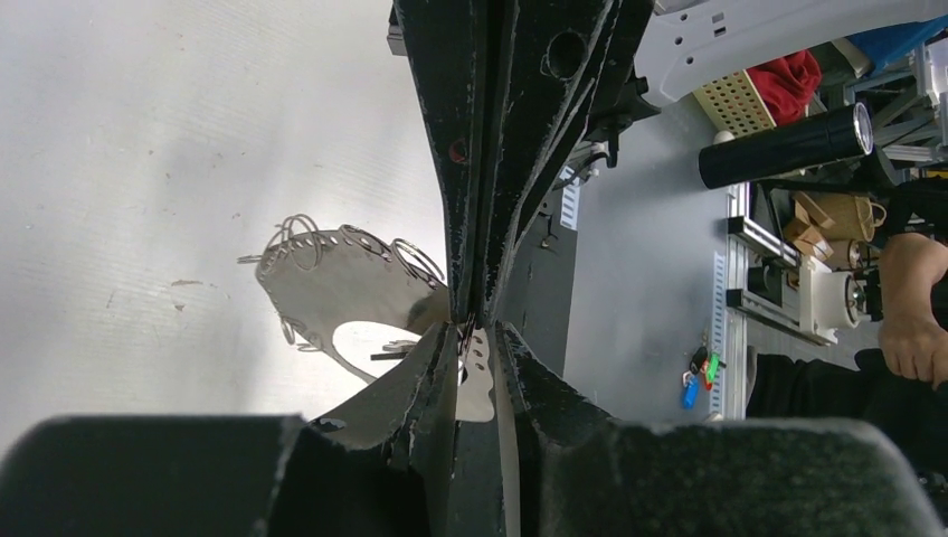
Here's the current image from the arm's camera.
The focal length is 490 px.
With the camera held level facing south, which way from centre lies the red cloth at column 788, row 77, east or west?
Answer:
West
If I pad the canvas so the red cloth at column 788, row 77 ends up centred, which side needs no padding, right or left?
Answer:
Left
